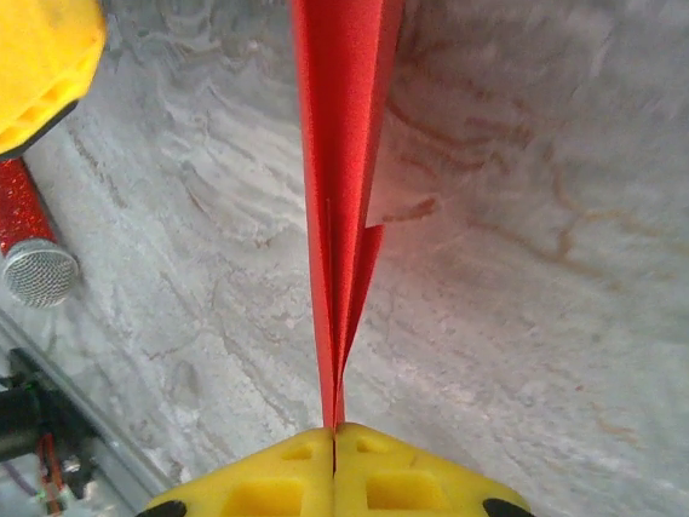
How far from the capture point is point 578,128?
133mm

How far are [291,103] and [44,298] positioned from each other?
271mm

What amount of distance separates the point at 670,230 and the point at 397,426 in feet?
0.361

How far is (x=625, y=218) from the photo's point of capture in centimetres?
12.6

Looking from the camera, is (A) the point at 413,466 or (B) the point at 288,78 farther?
(B) the point at 288,78

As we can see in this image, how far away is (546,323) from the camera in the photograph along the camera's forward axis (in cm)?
14.1

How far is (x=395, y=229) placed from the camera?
0.174 meters

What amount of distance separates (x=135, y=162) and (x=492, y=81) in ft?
0.777

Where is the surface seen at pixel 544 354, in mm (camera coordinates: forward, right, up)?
(142, 60, -29)

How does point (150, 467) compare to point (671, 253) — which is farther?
point (150, 467)

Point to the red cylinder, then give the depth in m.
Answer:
[1, 197], 0.385 m

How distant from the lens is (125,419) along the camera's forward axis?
33.4 cm

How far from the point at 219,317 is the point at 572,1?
202 millimetres

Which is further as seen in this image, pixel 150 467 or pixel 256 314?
pixel 150 467

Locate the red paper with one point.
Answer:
[346,161]

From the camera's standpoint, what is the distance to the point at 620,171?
4.99 inches

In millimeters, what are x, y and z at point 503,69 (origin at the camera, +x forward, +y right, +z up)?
(145, 48, 57)

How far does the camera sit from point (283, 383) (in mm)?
219

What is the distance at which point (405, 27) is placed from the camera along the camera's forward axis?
0.167 m
